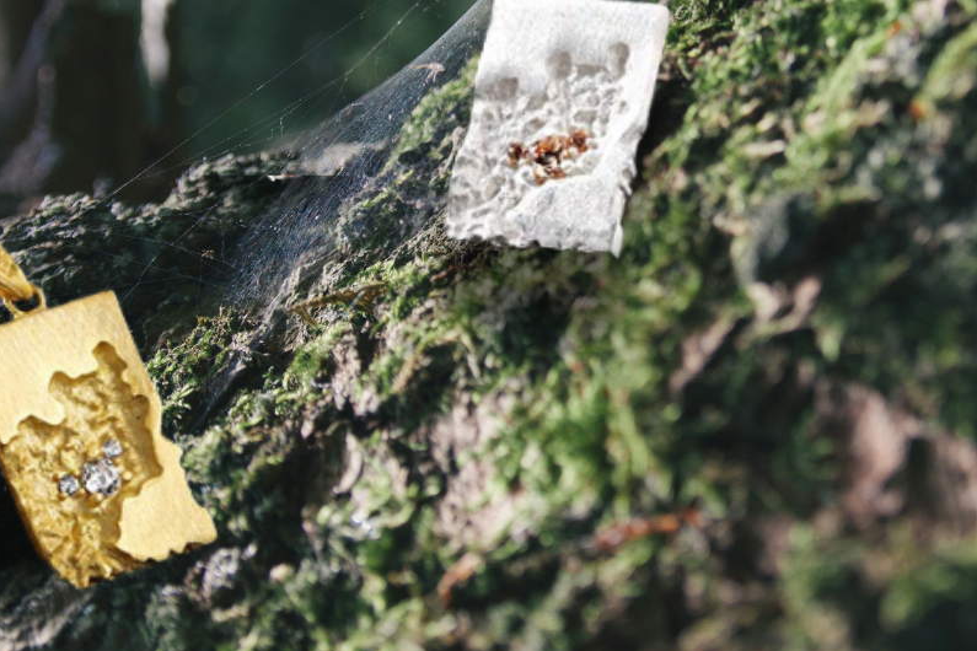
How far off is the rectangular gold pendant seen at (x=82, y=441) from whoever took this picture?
106 mm
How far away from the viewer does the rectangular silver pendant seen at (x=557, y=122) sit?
102 mm
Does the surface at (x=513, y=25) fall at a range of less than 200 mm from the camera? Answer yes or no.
yes
